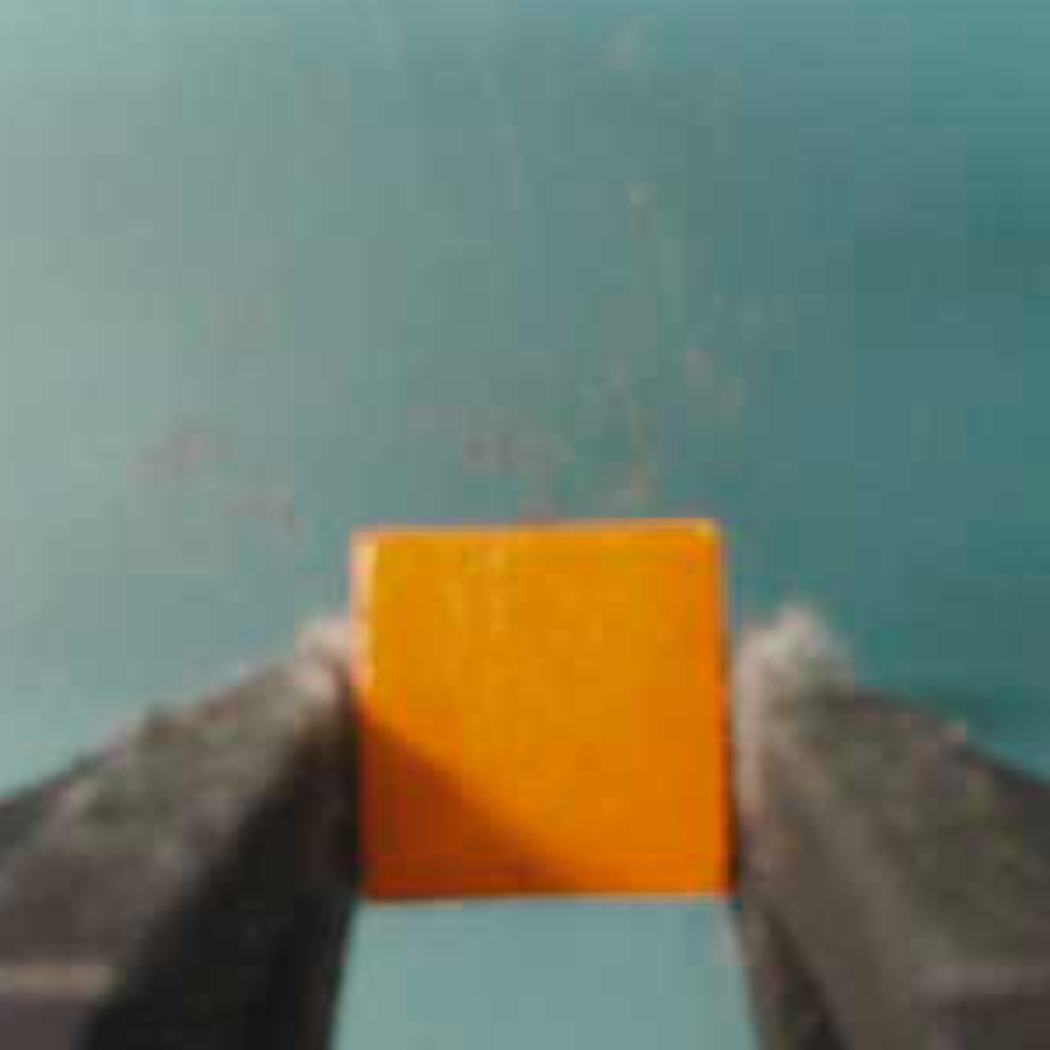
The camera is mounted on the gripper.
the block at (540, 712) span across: 2.4 centimetres
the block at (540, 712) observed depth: 14.5 centimetres
